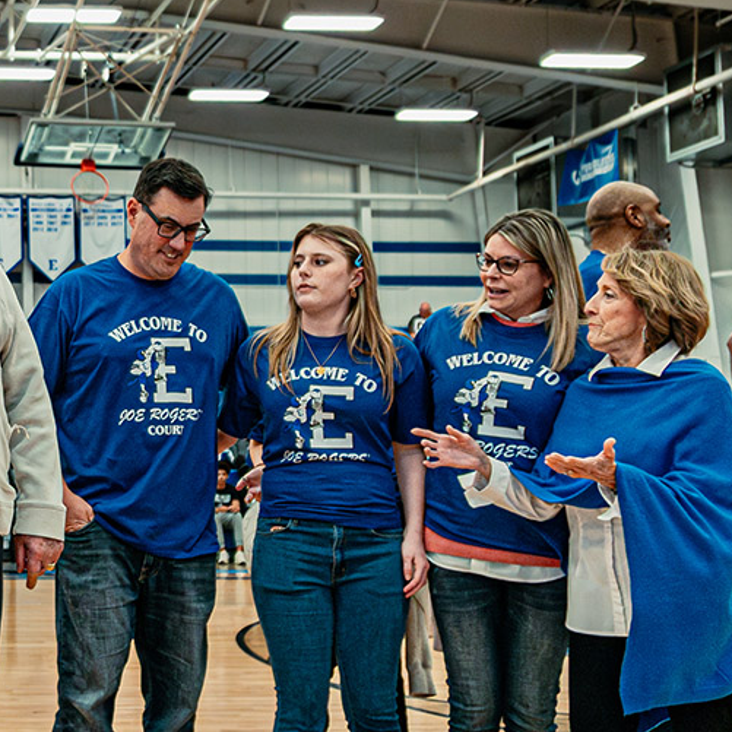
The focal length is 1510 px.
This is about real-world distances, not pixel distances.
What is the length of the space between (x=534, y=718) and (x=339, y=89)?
20.4m

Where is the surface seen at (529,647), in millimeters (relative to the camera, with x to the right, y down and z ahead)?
(399, 689, 3757)

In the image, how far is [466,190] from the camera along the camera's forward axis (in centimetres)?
2444

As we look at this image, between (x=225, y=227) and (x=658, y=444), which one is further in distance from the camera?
(x=225, y=227)

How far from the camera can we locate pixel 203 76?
22.9 meters

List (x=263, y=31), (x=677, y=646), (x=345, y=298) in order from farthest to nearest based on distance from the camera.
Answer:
(x=263, y=31) > (x=345, y=298) > (x=677, y=646)

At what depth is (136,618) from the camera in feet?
12.9

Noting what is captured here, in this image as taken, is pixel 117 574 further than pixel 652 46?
No

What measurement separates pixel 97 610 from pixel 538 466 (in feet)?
3.80

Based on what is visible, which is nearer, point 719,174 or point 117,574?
point 117,574

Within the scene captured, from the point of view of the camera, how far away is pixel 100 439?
3882 mm

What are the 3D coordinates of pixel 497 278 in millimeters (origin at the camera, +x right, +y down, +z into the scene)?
(335, -224, 3883)

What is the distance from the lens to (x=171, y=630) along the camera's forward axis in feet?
12.8

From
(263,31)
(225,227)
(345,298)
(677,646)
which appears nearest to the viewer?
(677,646)

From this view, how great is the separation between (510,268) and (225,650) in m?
5.47

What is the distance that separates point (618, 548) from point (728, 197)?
17.6m

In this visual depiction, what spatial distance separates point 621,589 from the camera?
345cm

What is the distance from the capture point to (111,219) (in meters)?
22.4

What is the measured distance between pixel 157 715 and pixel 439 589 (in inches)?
31.4

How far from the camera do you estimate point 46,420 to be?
3429 mm

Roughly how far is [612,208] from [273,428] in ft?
4.50

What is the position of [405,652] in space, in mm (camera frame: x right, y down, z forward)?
(105, 774, 4135)

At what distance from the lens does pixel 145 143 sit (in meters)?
19.9
